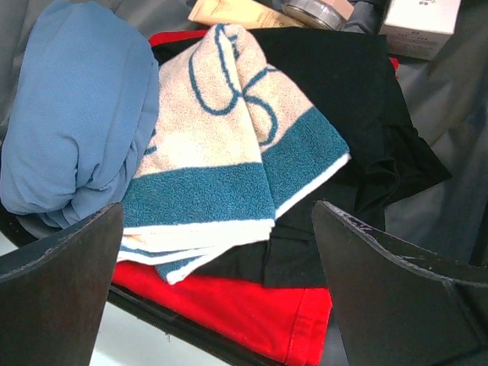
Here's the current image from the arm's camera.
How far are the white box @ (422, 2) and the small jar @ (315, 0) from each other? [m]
Approximately 0.098 m.
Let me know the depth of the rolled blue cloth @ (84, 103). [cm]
About 24.1 cm from the camera.
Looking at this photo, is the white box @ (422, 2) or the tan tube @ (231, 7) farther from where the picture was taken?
I'd go with the tan tube.
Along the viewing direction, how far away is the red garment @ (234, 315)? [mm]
I'd say 255 mm.
